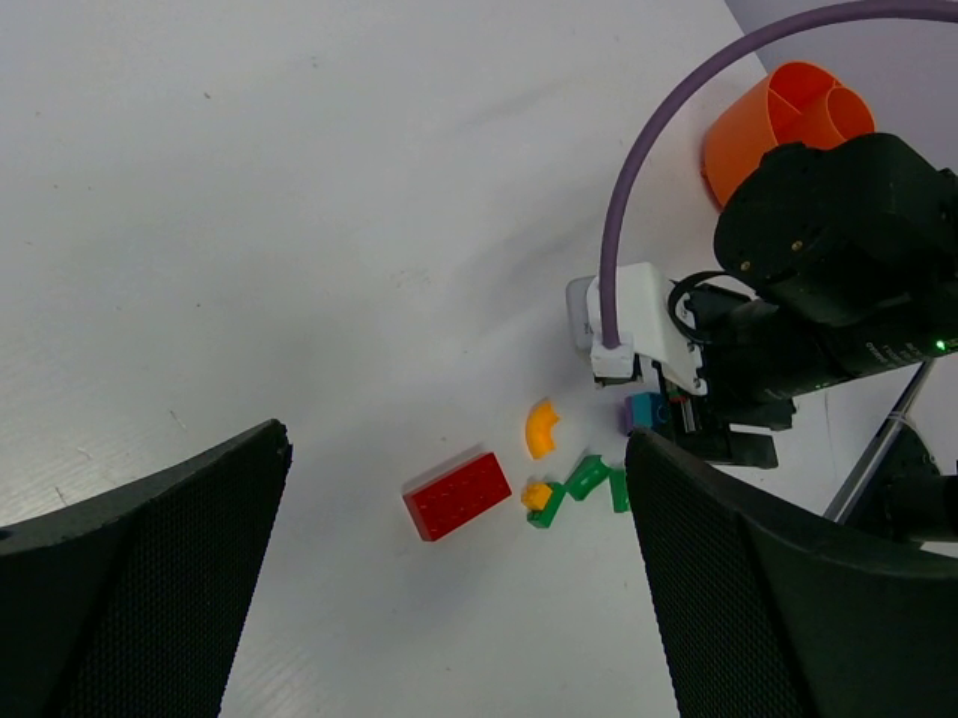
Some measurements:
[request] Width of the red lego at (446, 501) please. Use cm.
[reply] 3
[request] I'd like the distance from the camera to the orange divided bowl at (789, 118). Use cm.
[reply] 52
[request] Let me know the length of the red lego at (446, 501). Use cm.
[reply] 7
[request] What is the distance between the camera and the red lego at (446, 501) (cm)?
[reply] 37
